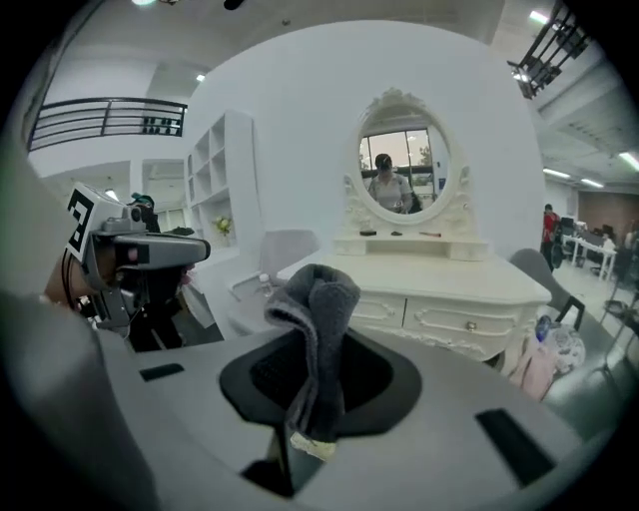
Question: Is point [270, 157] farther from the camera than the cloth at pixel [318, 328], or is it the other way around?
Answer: Point [270, 157].

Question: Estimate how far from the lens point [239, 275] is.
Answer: 103.6 cm.

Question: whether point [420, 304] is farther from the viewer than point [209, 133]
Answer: No.

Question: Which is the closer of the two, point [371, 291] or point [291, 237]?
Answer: Point [371, 291].

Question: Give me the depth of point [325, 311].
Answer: 8.7 cm.

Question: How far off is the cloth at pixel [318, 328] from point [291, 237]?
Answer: 101.1 cm.

